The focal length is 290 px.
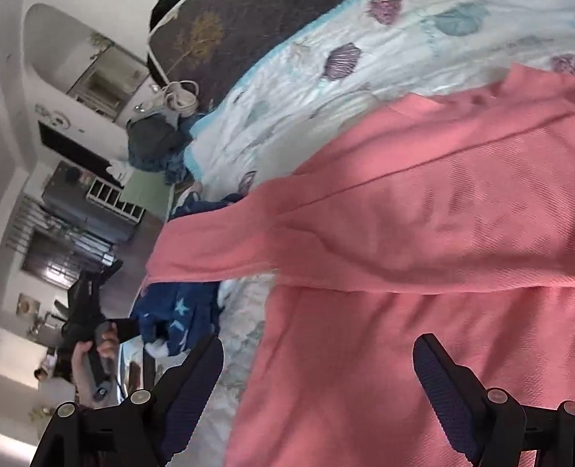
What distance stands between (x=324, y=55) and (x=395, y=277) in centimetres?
56.2

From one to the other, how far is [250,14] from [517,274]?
1058 mm

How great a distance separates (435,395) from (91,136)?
10.996 feet

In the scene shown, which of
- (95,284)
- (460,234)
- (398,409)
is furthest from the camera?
(95,284)

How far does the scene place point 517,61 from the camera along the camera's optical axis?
0.197 meters

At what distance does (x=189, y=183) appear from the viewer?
1.048m

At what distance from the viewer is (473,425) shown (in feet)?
0.173

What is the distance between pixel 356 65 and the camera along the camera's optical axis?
50.0 centimetres

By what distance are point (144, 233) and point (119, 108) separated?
164.6 centimetres

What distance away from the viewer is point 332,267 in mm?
235

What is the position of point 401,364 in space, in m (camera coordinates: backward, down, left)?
(-0.158, 0.081, -0.070)

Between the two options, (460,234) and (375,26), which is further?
(375,26)

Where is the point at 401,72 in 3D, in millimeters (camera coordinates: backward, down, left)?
(-421, -284, -187)

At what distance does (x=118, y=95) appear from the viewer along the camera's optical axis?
295.3 centimetres

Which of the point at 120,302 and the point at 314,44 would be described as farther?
the point at 120,302

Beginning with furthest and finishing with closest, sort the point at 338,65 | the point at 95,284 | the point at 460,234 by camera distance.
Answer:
the point at 338,65 → the point at 95,284 → the point at 460,234

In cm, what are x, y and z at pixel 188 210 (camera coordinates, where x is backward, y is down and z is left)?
(-51.9, -4.4, 18.4)

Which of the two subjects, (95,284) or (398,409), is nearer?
(398,409)

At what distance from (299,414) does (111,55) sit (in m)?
4.092

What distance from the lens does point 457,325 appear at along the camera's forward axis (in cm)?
14.4

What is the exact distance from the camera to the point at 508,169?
0.158 m

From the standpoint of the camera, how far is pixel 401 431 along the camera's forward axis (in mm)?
134

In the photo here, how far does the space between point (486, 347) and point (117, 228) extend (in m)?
4.379
